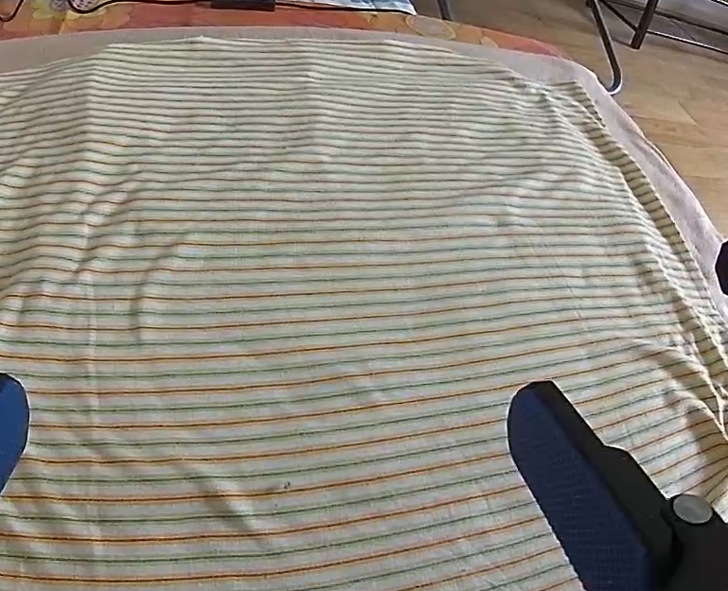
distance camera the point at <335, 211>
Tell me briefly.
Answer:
Seen from the camera, the point at <335, 211> lies at a depth of 36 cm.
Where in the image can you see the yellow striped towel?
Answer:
<261, 283>
